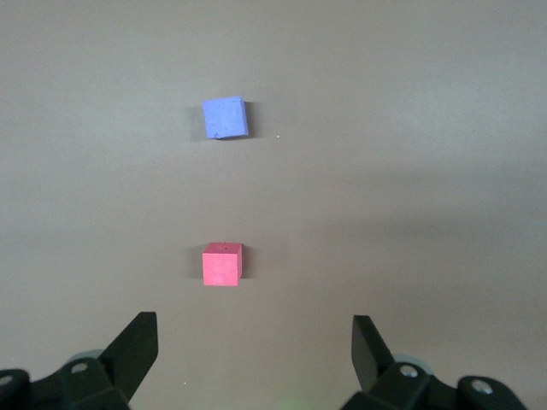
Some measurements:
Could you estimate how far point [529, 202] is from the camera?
597 millimeters
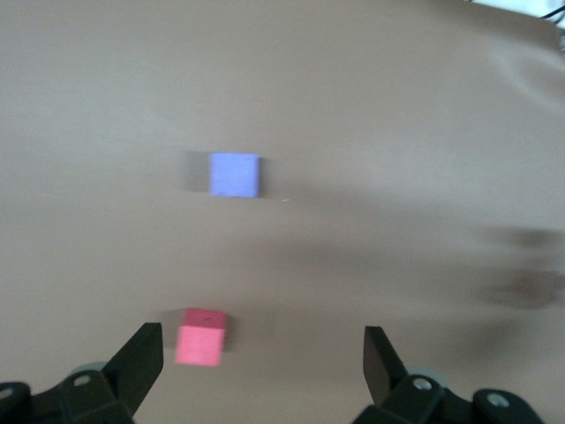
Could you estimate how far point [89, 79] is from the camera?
474 millimeters
